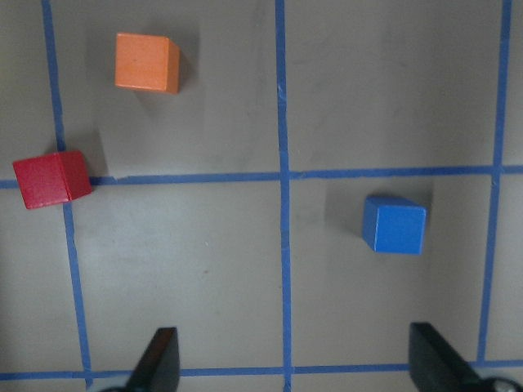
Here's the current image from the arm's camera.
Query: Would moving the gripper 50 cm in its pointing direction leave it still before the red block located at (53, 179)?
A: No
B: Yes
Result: A
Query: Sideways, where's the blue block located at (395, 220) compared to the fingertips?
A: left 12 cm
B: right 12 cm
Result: B
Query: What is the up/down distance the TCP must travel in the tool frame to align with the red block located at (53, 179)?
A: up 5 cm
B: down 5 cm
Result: A
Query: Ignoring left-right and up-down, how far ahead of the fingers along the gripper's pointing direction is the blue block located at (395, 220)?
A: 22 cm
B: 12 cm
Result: A
